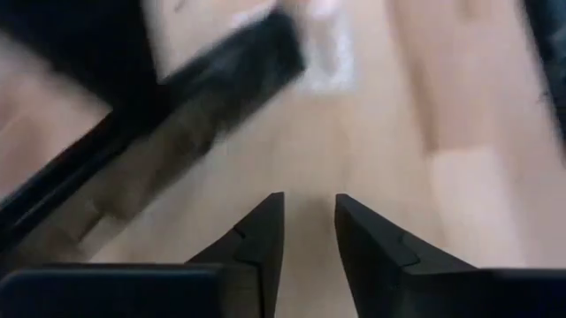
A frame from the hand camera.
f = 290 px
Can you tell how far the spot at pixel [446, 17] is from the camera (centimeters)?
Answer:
14.0 centimeters
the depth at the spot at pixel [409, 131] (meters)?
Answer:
0.123 meters
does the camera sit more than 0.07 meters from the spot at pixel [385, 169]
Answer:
Yes
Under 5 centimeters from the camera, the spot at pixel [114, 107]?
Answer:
No
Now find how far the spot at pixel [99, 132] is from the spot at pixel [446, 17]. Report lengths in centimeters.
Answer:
16.0 centimeters
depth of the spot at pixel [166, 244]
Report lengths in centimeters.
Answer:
9.4 centimeters
